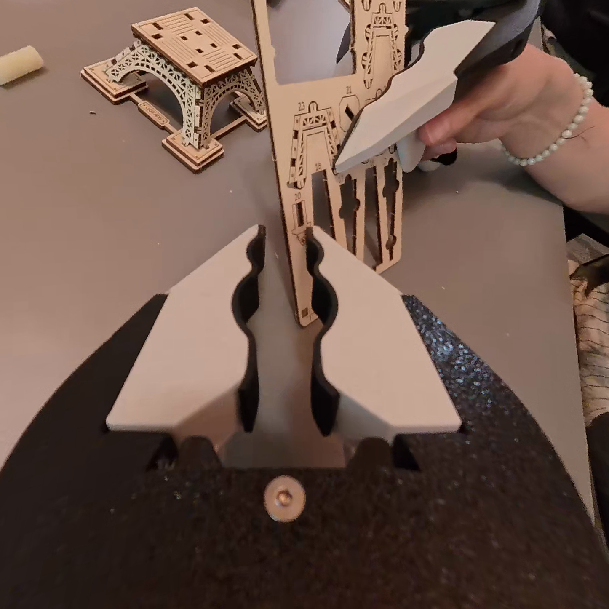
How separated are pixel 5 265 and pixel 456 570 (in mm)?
168

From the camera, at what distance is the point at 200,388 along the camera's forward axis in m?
0.072

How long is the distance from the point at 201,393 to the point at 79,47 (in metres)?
0.224

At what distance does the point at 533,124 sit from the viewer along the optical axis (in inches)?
9.35

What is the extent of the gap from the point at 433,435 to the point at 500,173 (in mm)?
335

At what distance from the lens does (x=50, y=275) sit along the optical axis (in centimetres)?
13.4

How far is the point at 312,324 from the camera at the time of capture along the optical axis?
17.9 centimetres

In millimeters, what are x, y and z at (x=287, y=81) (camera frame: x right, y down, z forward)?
(-13, -172, 240)

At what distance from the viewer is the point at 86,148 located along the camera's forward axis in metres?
0.157

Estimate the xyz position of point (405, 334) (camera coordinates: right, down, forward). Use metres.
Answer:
(0.025, 0.007, 0.087)

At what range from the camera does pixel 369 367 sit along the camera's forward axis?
0.257 feet

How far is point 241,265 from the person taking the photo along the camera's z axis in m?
0.107

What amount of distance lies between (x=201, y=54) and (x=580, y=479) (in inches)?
12.59

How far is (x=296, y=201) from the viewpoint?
0.139m

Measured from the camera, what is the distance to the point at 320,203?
212 millimetres

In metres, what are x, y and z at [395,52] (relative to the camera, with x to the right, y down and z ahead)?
(0.043, -0.121, 0.151)
